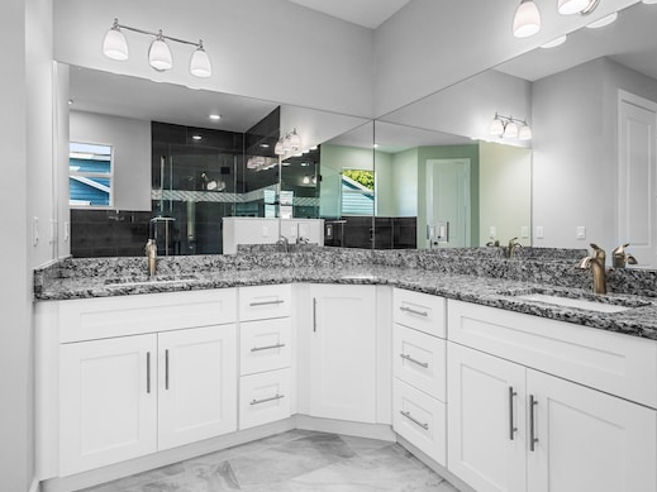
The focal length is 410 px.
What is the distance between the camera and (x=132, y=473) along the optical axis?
1.99m

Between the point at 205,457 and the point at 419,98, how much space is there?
2551 millimetres

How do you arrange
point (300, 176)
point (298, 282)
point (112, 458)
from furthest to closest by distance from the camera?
point (300, 176), point (298, 282), point (112, 458)

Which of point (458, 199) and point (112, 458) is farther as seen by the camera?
point (458, 199)

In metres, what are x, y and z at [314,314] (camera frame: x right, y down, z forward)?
(-0.08, 0.39, 2.36)

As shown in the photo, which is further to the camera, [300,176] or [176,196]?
[300,176]

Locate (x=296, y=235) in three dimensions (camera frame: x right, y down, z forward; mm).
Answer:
(-231, -76, 3050)

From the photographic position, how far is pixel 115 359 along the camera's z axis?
1891 mm

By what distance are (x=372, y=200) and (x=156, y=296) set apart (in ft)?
5.84

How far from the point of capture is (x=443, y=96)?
259 cm

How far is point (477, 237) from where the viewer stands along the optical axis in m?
2.40

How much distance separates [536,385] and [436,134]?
1.77 meters

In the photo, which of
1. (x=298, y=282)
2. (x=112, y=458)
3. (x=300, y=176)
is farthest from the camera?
(x=300, y=176)

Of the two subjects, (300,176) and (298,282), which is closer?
(298,282)

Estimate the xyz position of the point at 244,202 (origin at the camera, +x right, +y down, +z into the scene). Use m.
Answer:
(-0.56, -0.29, 2.80)

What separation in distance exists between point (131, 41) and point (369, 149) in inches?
67.8

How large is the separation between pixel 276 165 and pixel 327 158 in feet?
1.37

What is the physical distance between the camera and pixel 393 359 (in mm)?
2197

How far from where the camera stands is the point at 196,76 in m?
2.61

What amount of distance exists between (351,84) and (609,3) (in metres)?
1.87

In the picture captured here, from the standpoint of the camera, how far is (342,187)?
10.3 feet

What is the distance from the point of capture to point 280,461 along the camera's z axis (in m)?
2.09

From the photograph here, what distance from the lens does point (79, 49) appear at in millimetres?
2306
